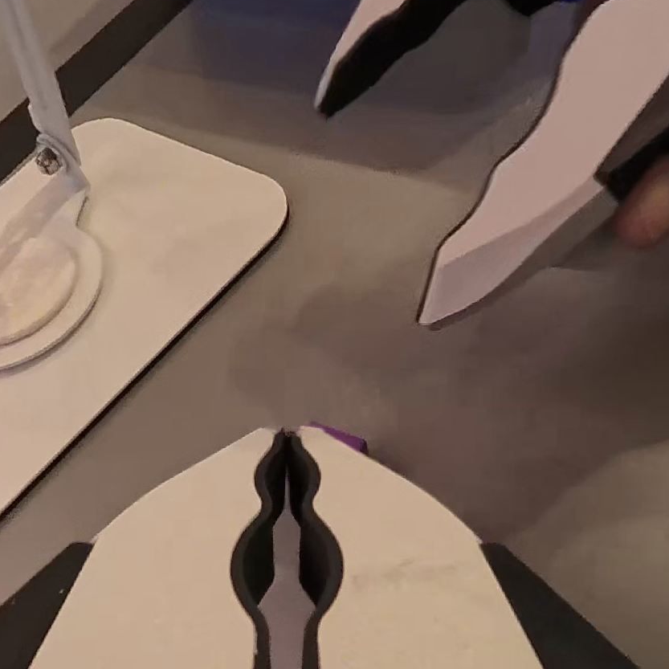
Depth estimate for pixel column 629, row 30, please. Round it.
Answer:
17cm
quick q: pixel column 67, row 653 farther from cam than pixel column 81, row 318?
Answer:
no
Does pixel column 218, row 31 or pixel column 668, row 605 sit farther from the camera?
Answer:
pixel column 218, row 31
How much greater is the camera distance to pixel column 63, row 124 than to pixel column 418, row 349? Round it.
Answer:
7cm
Estimate the distance that separates pixel column 218, row 31 and pixel column 668, row 605. Round it.
Answer:
38cm
